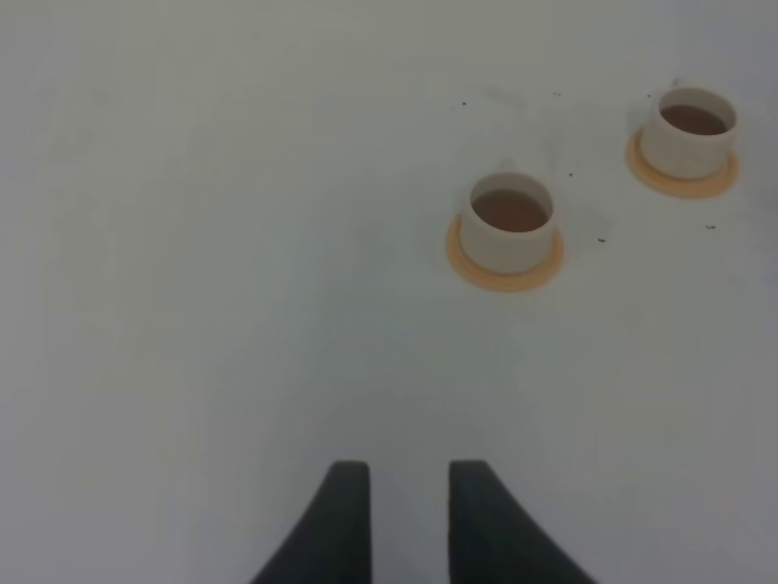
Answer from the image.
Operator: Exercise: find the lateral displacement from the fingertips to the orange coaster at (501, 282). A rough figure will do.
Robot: 5 centimetres to the right
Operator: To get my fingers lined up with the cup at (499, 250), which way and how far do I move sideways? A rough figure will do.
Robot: 5 centimetres to the right
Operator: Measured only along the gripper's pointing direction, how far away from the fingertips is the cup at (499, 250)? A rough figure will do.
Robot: 25 centimetres
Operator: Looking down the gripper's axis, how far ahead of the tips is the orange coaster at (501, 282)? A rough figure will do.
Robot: 26 centimetres
